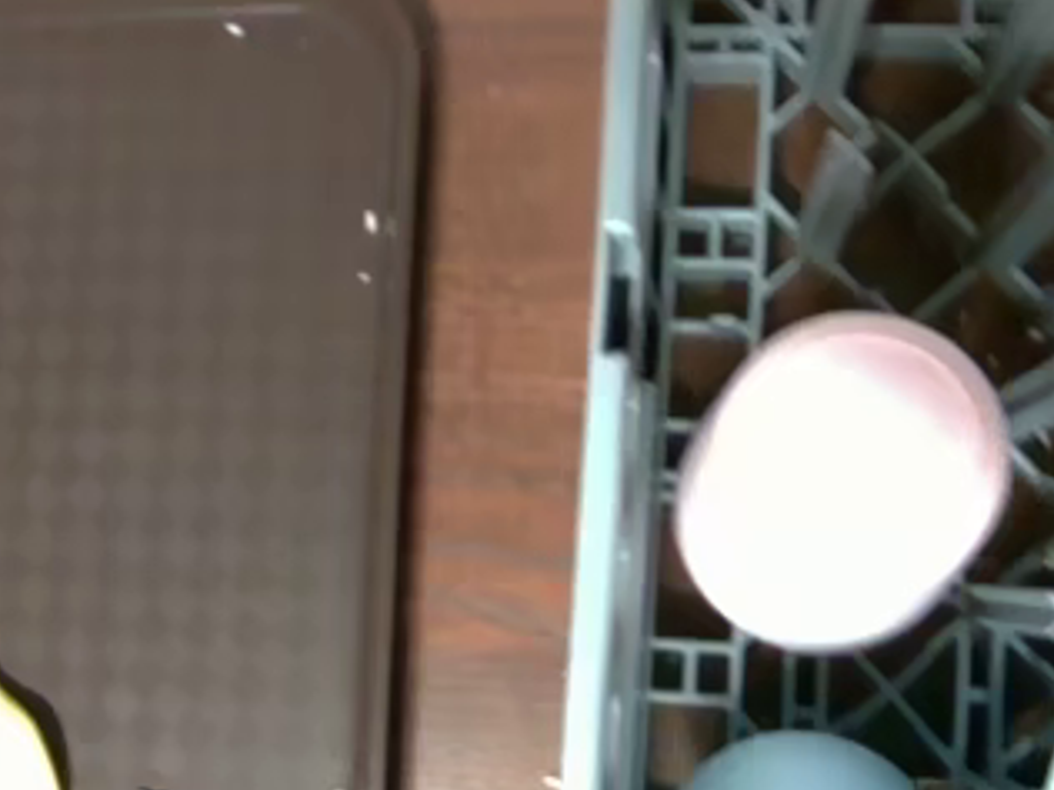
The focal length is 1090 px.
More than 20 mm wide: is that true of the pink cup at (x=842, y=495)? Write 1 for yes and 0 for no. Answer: 1
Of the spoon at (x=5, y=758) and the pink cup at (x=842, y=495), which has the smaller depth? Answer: pink cup
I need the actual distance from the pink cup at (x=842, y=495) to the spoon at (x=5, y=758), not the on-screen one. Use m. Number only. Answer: 0.302
